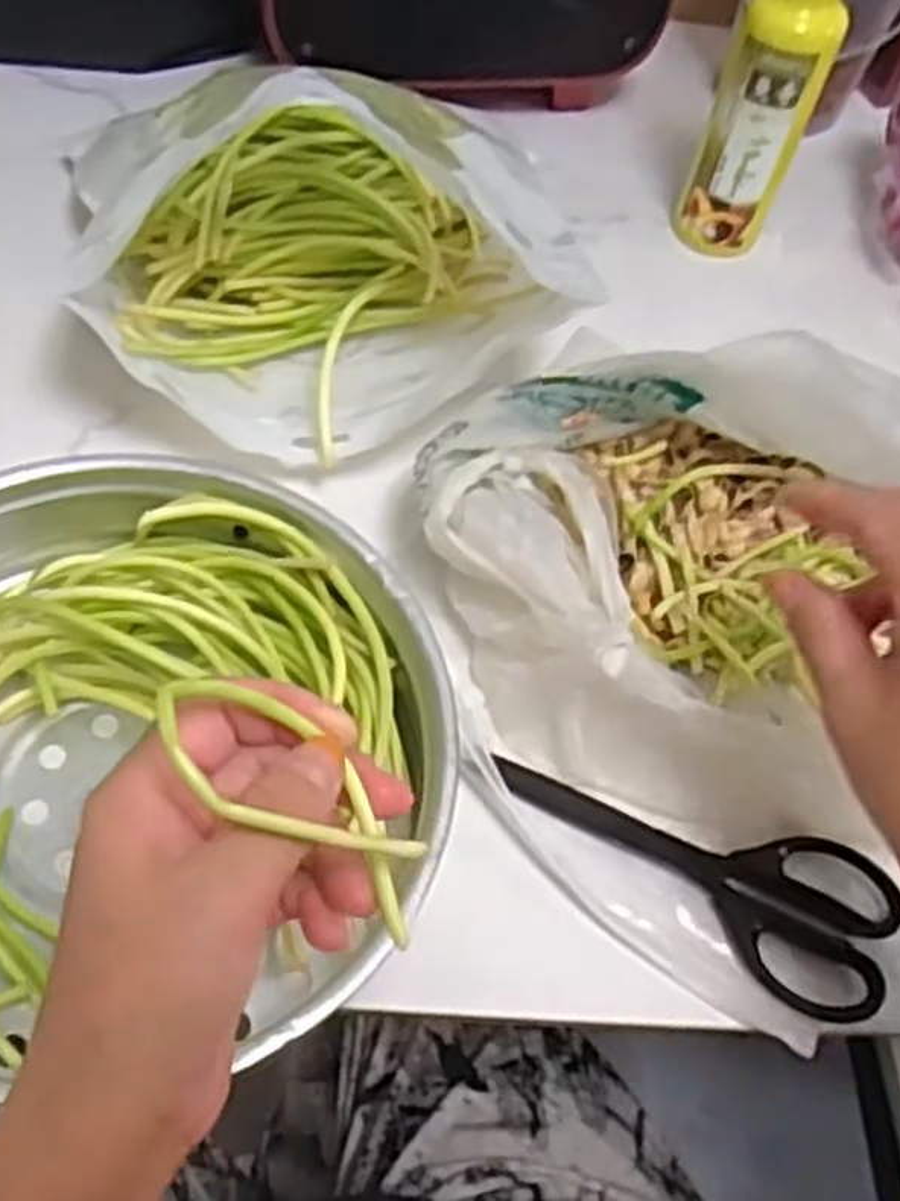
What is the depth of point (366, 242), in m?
0.514
